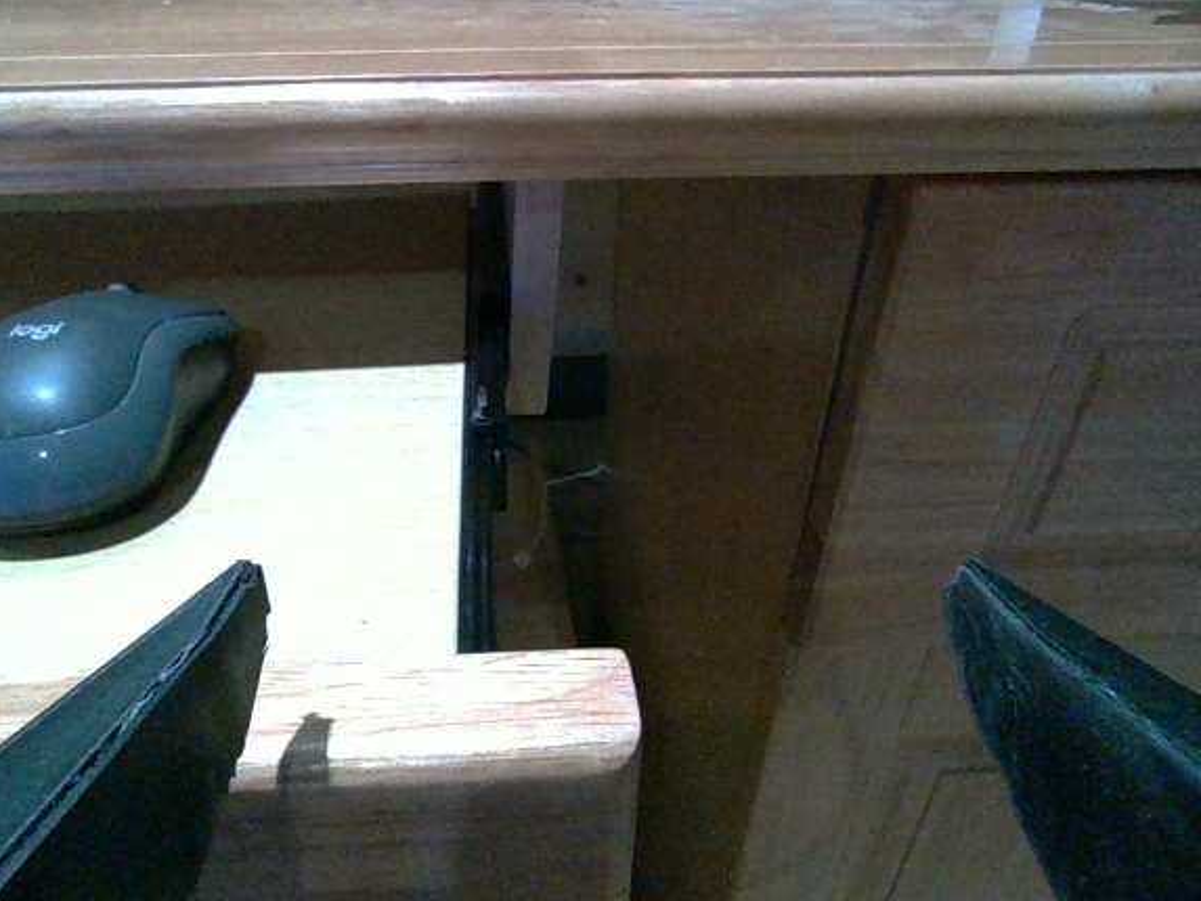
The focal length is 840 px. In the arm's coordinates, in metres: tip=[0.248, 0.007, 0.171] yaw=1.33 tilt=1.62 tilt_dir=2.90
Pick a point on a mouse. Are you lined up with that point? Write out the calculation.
Mouse: at (57, 418)
Where the gripper would land if it went straight down: (594, 763)
Offset right in the picture ≈ -0.106 m
Offset up in the picture ≈ 0.071 m
Picture right, in the arm's axes = (cos(yaw), sin(yaw)) = (cos(1.33), sin(1.33)) = (0.238, 0.971)
Picture up, in the arm's axes = (-sin(yaw), cos(yaw)) = (-0.971, 0.238)
Move = offset right × picture right + offset up × picture up = -0.106 × (0.238, 0.971) + 0.071 × (-0.971, 0.238) = (-0.094, -0.086) m
New position = tip + move = (0.248, 0.007) + (-0.094, -0.086) = (0.154, -0.079) m
Length of the move = √((-0.094)² + (-0.086)²) = 0.127 m
Lined up (within 0.02 m)? 0.127 ≥ 0.02, so no
